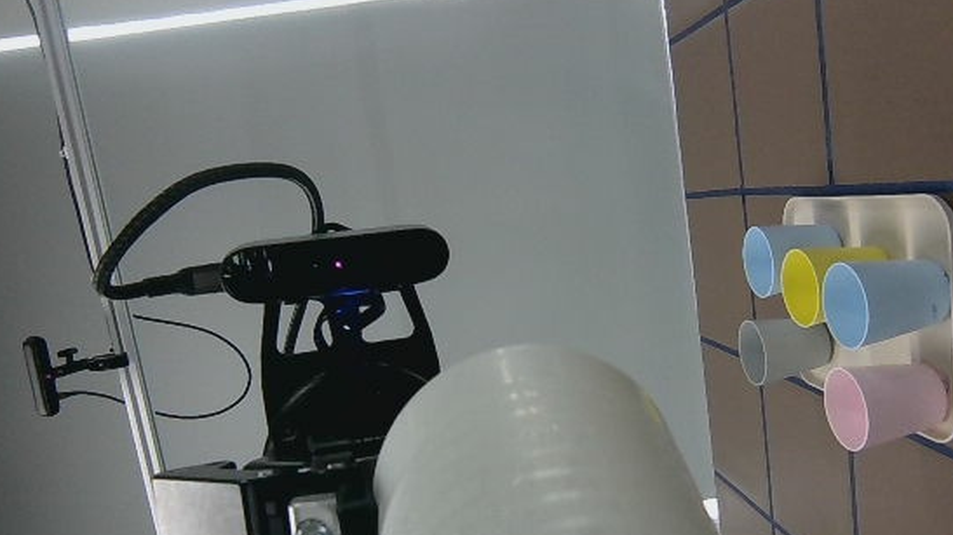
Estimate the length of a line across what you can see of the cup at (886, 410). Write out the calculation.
Real size ≈ 6.5 cm
Edge pixels: (884, 367), (889, 440)
Size in pixels = √((889 − 884)² + (440 − 367)²) = 73 px
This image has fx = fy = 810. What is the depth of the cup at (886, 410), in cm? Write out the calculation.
Distance from the camera = focal length × real size / size in pixels = 810 × 6.5 / 73 = 72.1 cm
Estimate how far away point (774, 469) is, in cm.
113.6
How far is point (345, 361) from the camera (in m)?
0.302
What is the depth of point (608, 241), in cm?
232.4
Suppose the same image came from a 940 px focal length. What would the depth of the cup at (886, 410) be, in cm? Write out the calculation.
Distance from the camera = focal length × real size / size in pixels = 940 × 6.5 / 73 = 83.7 cm
